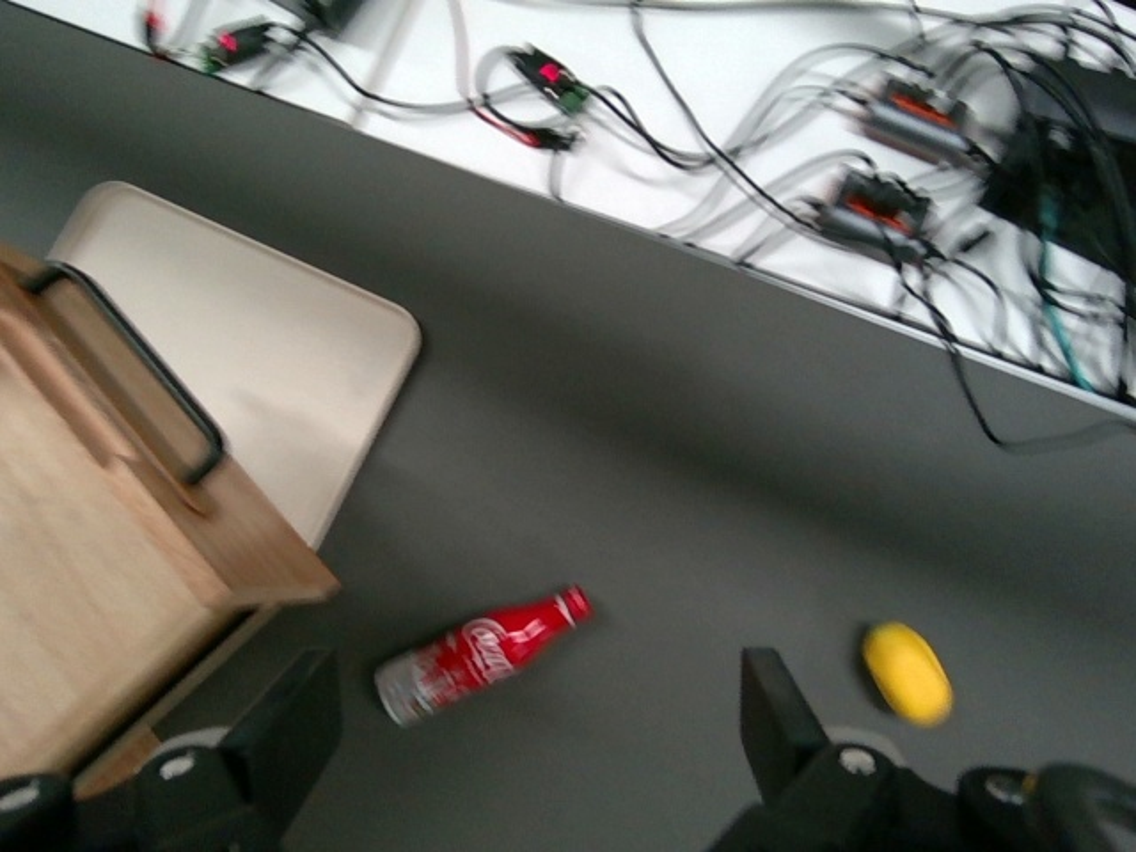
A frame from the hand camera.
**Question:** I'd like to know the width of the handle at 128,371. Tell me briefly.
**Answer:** Roughly 1.4 inches.

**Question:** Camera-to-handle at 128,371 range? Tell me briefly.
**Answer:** It's 14.9 inches away.

